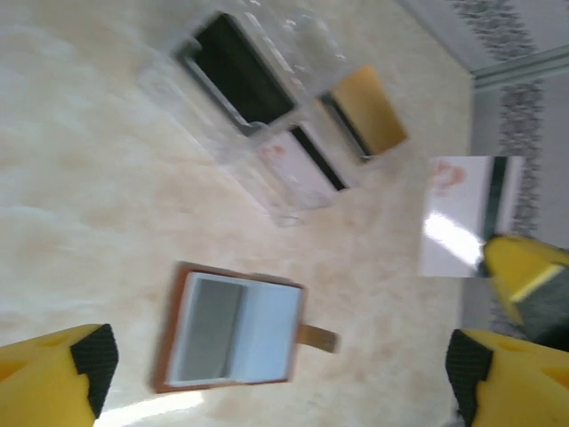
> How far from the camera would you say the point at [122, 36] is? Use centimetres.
26.4
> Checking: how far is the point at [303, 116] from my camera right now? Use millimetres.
292
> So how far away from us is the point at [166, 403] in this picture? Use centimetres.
29.2
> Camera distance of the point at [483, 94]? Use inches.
30.7
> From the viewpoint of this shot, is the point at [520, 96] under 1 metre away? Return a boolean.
True
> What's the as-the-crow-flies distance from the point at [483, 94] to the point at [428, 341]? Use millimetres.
556
